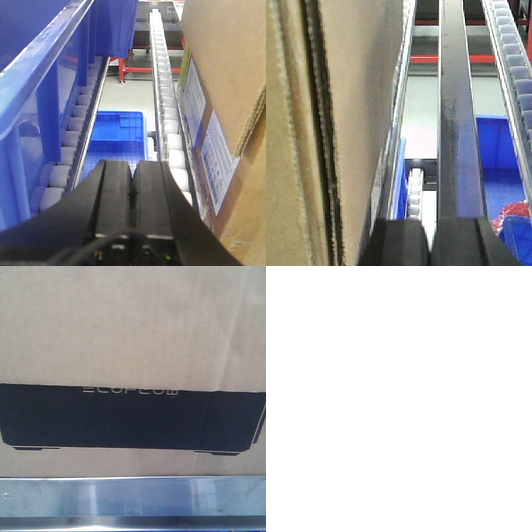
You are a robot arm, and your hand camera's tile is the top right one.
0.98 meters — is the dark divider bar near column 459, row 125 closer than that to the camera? yep
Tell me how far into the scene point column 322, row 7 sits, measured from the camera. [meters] 0.140 meters
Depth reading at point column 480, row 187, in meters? 0.333 meters
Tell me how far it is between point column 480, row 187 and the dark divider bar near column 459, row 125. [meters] 0.091 meters
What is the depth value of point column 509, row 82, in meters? 0.562 meters
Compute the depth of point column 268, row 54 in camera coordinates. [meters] 0.127 meters
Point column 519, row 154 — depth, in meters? 0.471 meters
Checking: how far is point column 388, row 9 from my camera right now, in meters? 0.302 meters
